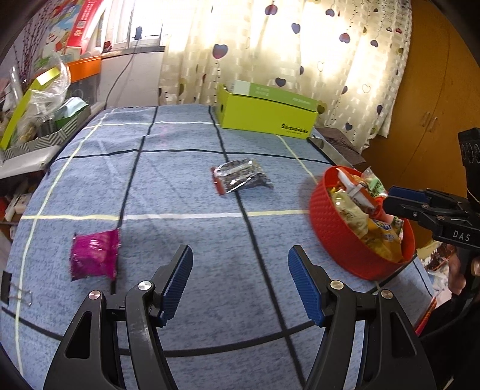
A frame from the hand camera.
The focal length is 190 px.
Imagine arms parked at each side of the frame. Which arm, left or right, would need to stretch less to reach the magenta snack packet at pixel column 94, row 259?
left
To turn away from the magenta snack packet at pixel column 94, row 259, should the wrist camera pan right or left?
right
